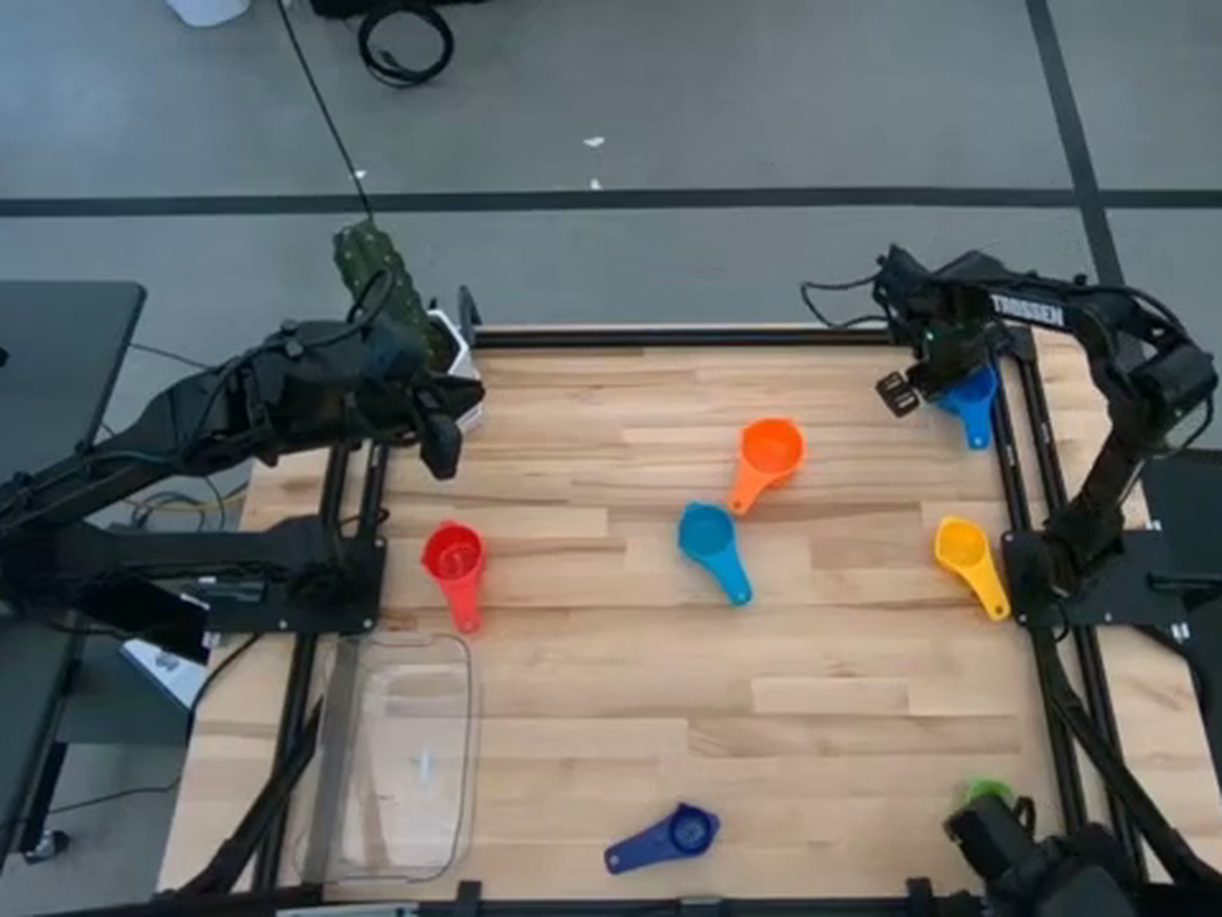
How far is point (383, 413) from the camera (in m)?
0.73
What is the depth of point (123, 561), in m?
0.78
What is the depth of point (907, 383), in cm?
104.2
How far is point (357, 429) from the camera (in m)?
0.72
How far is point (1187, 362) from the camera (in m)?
0.71
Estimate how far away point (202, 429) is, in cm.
63.7
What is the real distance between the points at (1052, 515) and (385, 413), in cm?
72.2
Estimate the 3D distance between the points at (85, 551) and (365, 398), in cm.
31.3
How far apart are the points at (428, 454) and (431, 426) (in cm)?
2.7
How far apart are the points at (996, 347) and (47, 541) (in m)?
1.02
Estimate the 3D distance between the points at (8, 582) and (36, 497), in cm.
9.1
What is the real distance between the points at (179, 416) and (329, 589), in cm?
34.2
